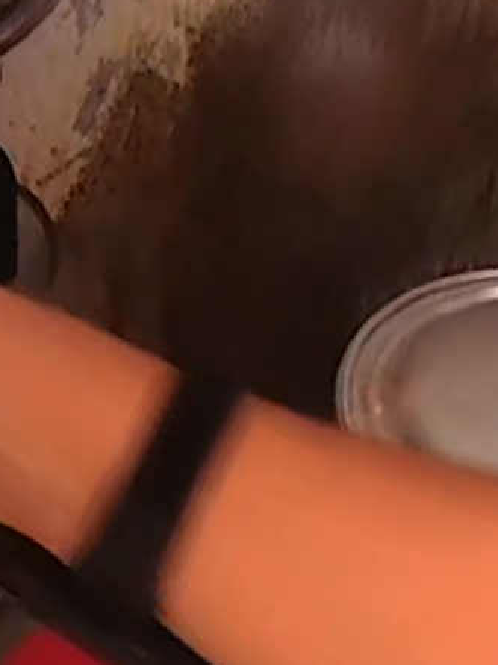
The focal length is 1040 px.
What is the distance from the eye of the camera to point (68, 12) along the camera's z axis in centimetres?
50.6

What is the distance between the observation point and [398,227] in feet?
2.441

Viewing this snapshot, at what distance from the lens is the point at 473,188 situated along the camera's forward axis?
72.2 centimetres

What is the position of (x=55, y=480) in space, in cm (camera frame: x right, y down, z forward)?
(-5.2, 4.0, 28.1)

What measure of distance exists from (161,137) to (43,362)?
31.6 centimetres

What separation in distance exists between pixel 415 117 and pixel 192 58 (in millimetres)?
168

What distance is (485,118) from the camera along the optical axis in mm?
666

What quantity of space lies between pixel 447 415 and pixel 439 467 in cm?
15.0

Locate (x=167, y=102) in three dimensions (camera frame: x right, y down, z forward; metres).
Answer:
(-0.045, -0.126, 0.563)

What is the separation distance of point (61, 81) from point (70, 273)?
0.118 meters

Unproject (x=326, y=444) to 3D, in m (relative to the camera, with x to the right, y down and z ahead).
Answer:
(0.020, 0.030, 0.285)

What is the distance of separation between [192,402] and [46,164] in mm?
288

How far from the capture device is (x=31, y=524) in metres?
0.293

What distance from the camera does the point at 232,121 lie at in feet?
1.953

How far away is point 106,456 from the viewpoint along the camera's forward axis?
27.2 centimetres

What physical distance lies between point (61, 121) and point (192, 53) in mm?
82

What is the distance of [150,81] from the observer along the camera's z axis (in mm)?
551

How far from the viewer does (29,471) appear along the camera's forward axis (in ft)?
0.922
